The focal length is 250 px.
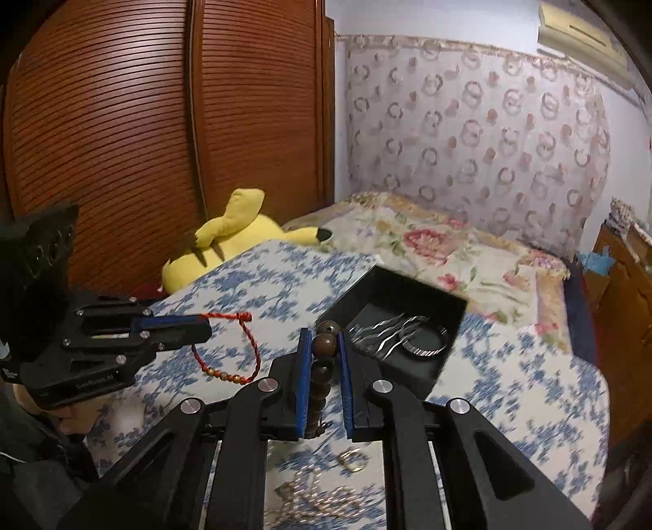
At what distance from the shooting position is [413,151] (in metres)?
1.80

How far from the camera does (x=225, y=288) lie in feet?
1.25

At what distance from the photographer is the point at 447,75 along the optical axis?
1285 mm

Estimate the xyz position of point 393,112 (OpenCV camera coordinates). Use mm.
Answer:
(569, -1344, 1707)

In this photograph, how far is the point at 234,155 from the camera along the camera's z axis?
0.85 metres

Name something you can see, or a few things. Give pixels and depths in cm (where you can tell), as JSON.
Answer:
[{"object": "box", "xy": [412, 377], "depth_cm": 19.1}, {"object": "gold ring", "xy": [353, 457]}, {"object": "pearl strand", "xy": [322, 502]}, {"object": "wooden wardrobe", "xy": [163, 143], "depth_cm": 63.2}]

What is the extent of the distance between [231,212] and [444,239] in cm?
95.1

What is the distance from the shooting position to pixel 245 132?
855 millimetres

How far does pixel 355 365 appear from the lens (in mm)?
93

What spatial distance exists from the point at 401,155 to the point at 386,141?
0.18 meters

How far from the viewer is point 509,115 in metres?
1.17

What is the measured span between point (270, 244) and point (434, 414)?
463 mm

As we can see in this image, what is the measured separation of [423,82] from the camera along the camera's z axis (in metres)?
1.42

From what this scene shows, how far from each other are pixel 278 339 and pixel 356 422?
0.796ft

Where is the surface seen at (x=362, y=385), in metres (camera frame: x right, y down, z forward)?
(0.013, 0.039, 0.082)

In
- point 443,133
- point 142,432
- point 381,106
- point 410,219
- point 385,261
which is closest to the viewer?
point 142,432

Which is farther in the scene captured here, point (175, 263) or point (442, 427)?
point (175, 263)

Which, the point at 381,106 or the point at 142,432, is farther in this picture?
the point at 381,106
